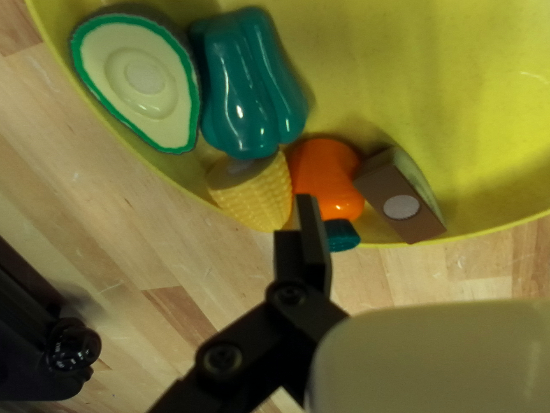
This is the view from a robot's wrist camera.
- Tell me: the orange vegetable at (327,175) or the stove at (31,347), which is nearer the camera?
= orange vegetable
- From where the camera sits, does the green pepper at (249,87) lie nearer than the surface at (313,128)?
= yes
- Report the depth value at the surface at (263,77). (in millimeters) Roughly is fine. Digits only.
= 171
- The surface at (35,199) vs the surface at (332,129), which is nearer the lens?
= surface at (332,129)
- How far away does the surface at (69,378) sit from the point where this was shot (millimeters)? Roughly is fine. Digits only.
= 312
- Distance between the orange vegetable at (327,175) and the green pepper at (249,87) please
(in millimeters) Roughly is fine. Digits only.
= 52
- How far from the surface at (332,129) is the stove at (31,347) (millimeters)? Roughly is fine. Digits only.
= 245
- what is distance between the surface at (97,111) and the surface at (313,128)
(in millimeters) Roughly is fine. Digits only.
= 95
